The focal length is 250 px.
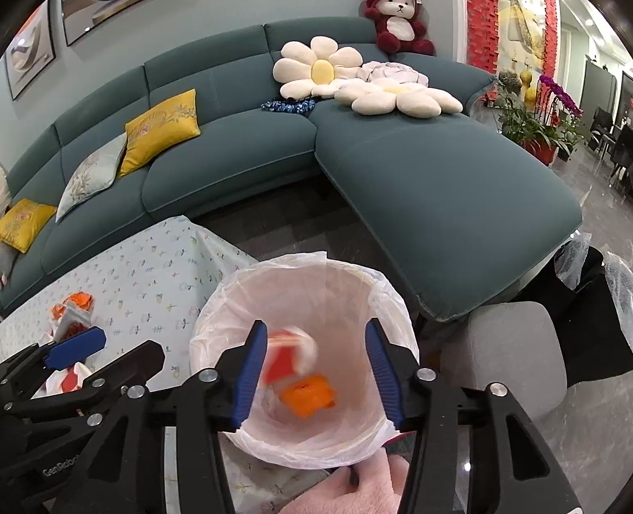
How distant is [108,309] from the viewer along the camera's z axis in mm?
342

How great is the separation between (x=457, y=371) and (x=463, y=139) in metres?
0.656

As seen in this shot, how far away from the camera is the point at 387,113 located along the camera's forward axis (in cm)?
76.2

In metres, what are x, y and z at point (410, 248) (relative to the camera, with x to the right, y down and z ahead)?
(0.186, -0.017, 0.481)

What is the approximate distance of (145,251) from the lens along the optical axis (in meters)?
0.429

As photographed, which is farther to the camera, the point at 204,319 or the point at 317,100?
the point at 317,100

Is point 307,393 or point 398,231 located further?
point 398,231

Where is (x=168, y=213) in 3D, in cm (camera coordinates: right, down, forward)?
(-54.7, -16.5, 81.9)

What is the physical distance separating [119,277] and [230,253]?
251 millimetres

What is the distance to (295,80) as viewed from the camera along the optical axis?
1.077 m

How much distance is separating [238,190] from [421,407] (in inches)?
37.31

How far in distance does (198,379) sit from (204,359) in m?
0.213

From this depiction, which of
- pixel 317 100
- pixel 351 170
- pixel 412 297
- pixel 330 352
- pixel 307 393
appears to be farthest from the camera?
pixel 317 100

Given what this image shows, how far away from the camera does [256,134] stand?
83.5cm

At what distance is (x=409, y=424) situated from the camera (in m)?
0.060

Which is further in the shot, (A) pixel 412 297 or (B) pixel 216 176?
(B) pixel 216 176

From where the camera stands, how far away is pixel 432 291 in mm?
434

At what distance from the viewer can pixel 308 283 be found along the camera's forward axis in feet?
1.166

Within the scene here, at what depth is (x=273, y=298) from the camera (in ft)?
1.182

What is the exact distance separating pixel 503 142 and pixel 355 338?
0.841m

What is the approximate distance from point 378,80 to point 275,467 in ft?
4.584

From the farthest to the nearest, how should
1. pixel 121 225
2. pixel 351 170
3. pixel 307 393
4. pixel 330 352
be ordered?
pixel 121 225, pixel 351 170, pixel 330 352, pixel 307 393

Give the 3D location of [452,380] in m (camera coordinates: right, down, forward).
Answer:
(0.300, 0.269, 0.453)
